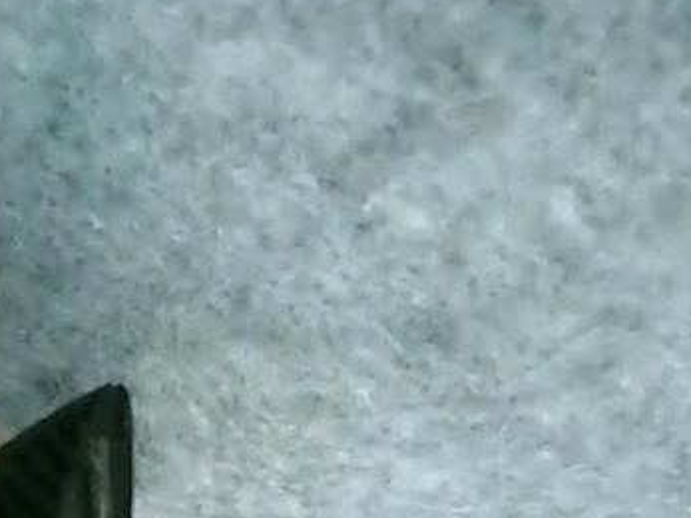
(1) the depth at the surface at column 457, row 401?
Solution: The distance from the camera to the surface at column 457, row 401 is 152 mm.
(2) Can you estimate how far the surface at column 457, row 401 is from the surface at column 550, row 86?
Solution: The vector from the surface at column 550, row 86 to the surface at column 457, row 401 has a length of 56 mm.
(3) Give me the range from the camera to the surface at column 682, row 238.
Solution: The depth of the surface at column 682, row 238 is 133 mm.
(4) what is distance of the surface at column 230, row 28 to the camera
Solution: In this image, the depth of the surface at column 230, row 28 is roughly 115 mm.
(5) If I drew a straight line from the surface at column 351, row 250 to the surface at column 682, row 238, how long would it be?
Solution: In the real scene, the surface at column 351, row 250 and the surface at column 682, row 238 are separated by 45 mm, point to point.
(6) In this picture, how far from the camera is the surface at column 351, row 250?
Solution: In this image, the depth of the surface at column 351, row 250 is roughly 135 mm.
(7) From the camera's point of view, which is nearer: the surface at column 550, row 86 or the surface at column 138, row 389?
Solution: Of the surface at column 550, row 86 and the surface at column 138, row 389, the one in front from the camera's view is the surface at column 550, row 86.
